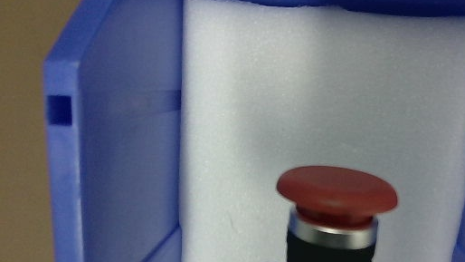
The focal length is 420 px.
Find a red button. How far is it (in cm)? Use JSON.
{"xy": [332, 196], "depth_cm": 13.5}
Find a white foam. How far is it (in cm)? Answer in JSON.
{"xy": [290, 87], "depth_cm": 24.5}
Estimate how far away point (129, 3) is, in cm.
17.3
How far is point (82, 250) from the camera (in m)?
0.151
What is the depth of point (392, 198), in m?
0.143
